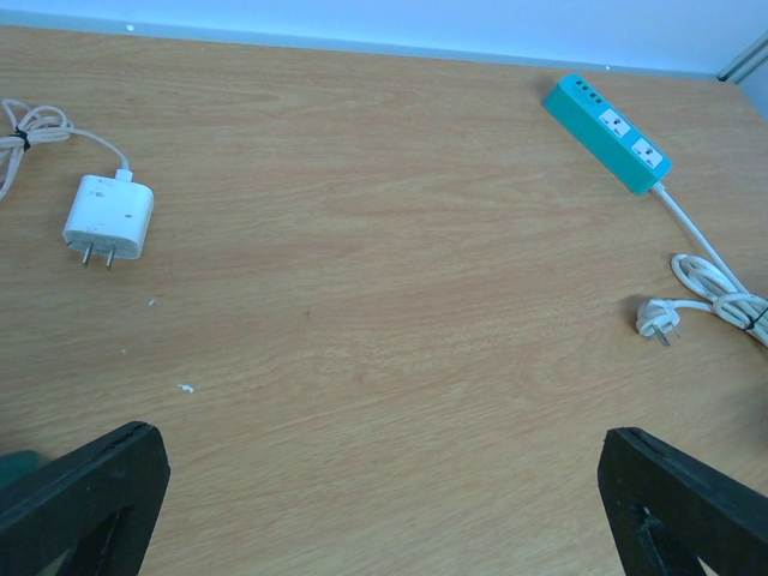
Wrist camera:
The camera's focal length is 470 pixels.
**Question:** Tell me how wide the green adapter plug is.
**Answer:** roughly 0.053 m

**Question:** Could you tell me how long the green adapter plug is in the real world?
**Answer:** close to 0.156 m

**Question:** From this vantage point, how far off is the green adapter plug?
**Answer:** Somewhere near 0.513 m.

